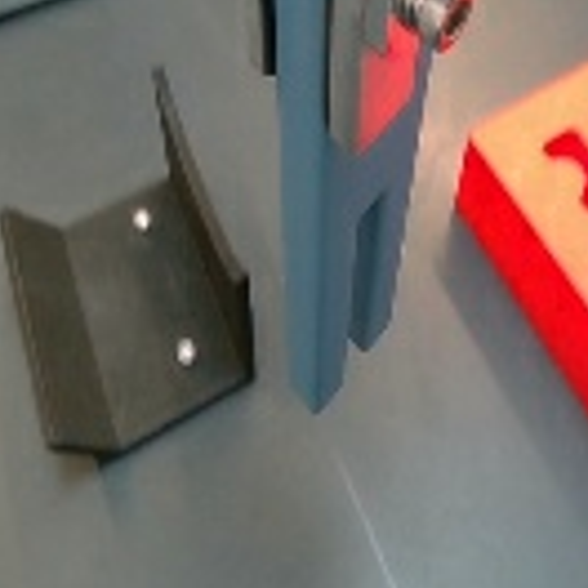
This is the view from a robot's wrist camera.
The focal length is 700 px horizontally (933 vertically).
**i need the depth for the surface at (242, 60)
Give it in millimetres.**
about 490 millimetres

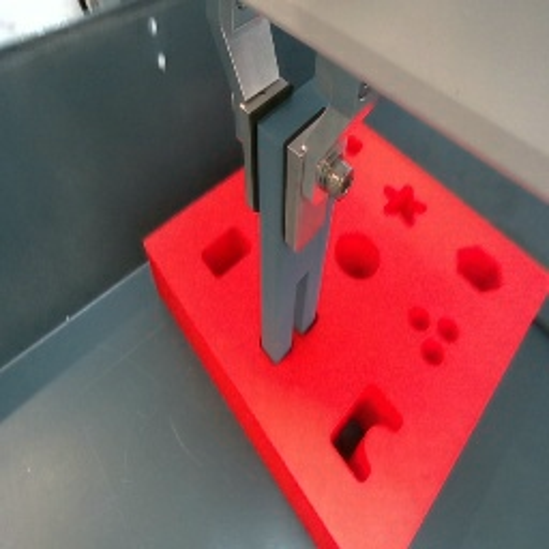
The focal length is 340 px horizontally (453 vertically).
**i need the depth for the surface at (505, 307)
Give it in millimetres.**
about 243 millimetres

